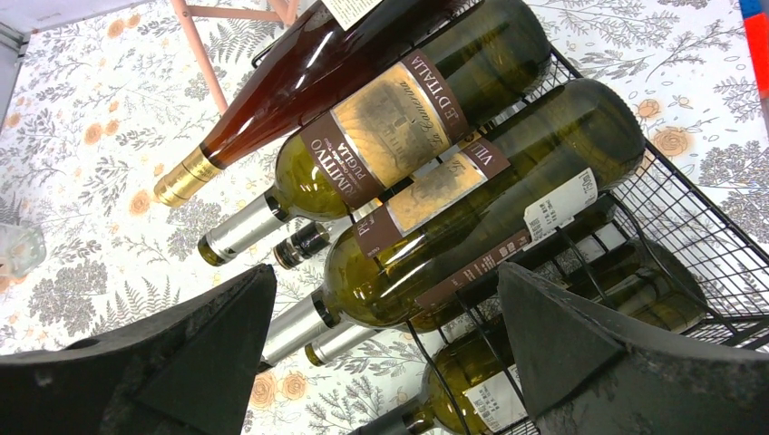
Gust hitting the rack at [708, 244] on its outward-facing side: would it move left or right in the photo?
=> Left
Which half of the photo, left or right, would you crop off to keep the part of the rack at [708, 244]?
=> Left
